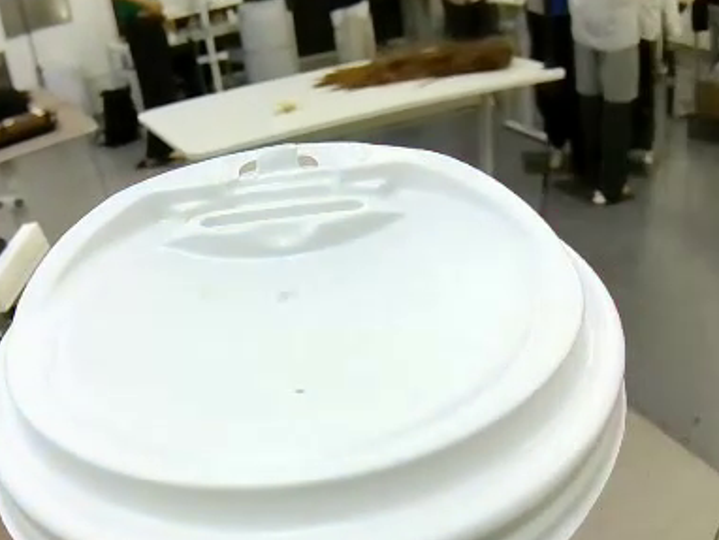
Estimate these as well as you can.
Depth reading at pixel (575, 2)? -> Around 2.81 m.
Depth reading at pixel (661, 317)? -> Around 2.33 m.
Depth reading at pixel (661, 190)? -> Around 3.31 m.
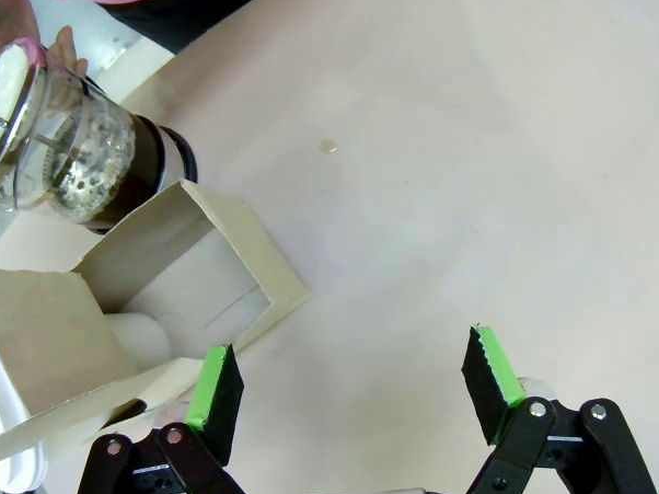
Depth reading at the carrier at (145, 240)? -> Around 0.24 m.
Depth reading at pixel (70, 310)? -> Around 0.18 m.
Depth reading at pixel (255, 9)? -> Around 0.32 m.
